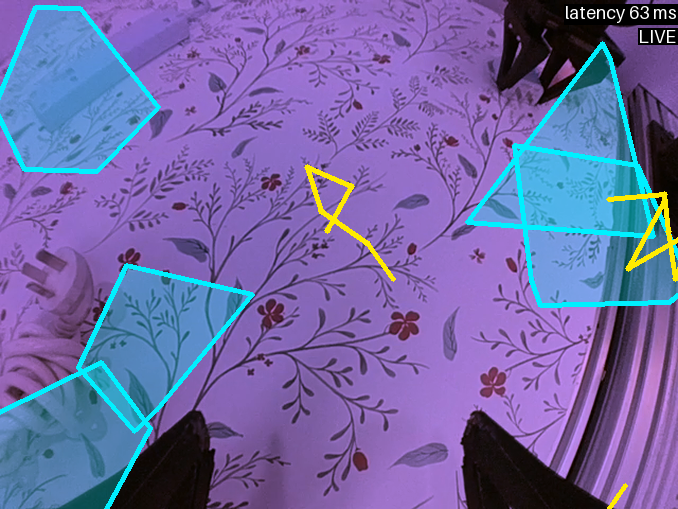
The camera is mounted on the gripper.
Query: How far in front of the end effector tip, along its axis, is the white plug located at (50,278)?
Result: 6.0 cm.
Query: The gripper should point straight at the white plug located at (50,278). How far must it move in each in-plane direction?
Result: 14.3 cm to the left / 1.4 cm up.
